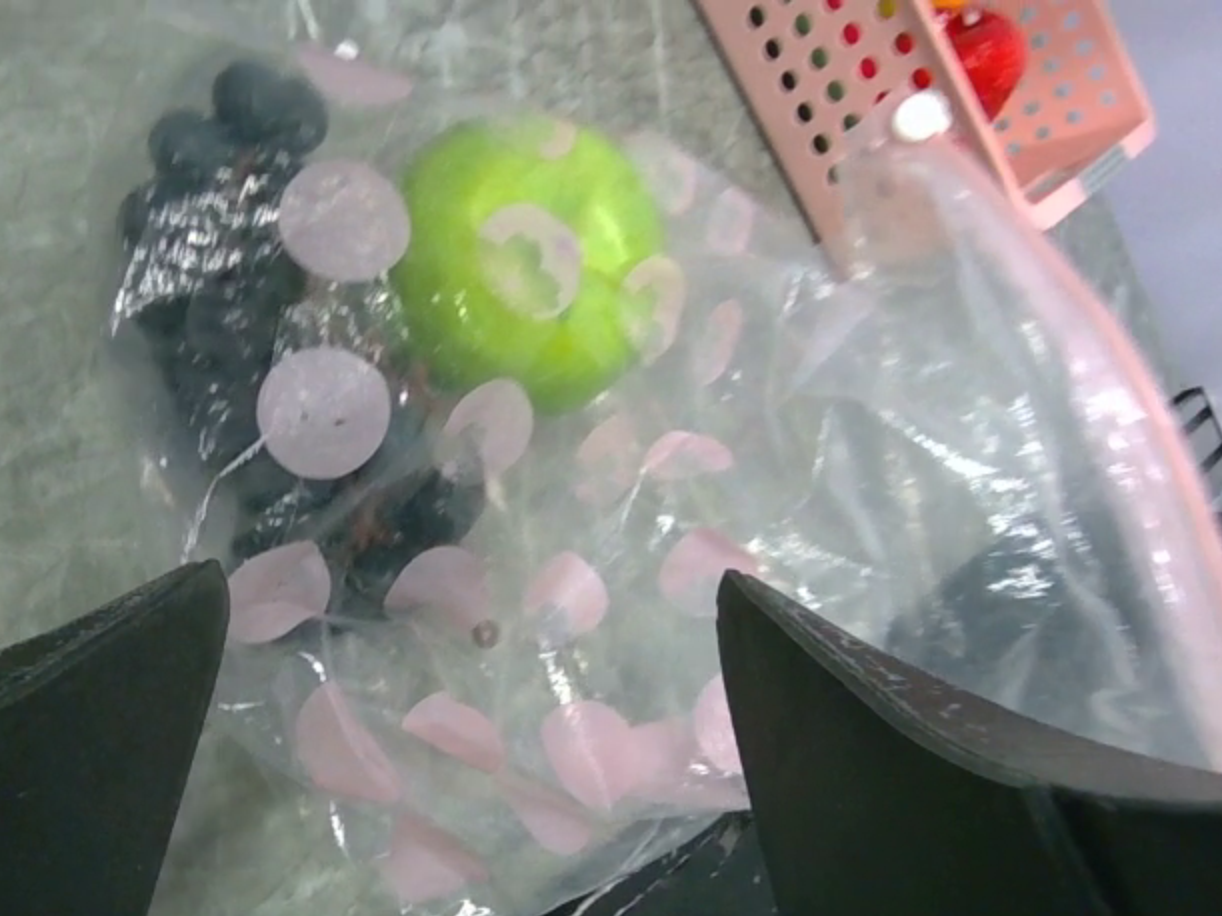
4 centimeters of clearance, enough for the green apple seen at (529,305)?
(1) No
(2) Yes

1

